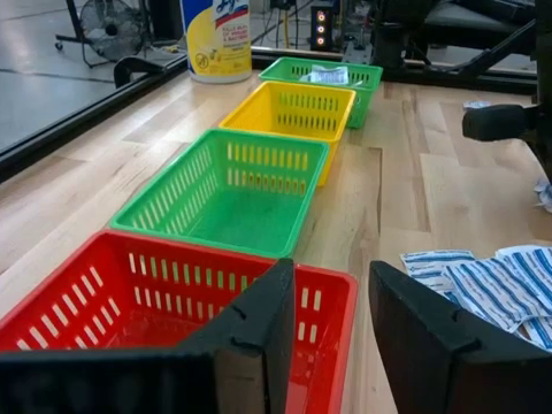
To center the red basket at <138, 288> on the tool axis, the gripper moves 120 millimeters to the left and 78 millimeters down.
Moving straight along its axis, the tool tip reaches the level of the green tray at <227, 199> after 255 millimeters.
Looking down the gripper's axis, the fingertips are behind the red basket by 119 millimeters.
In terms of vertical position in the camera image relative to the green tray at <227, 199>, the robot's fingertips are further down.
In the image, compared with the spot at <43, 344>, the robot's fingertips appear higher.
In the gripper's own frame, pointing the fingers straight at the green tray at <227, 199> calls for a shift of 84 millimeters to the left and 60 millimeters down.
